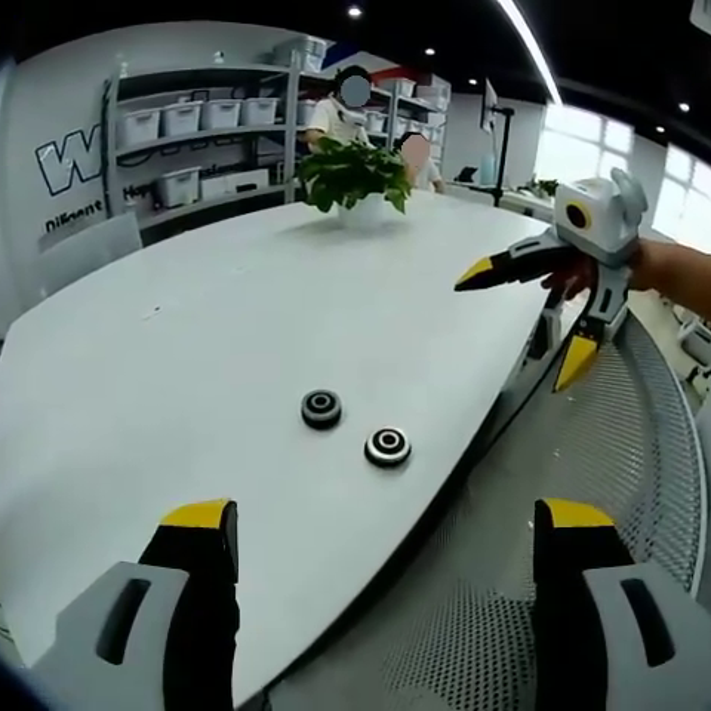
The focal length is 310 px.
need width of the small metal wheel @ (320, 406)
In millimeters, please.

42 millimeters

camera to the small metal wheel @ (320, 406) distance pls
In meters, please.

0.314 meters

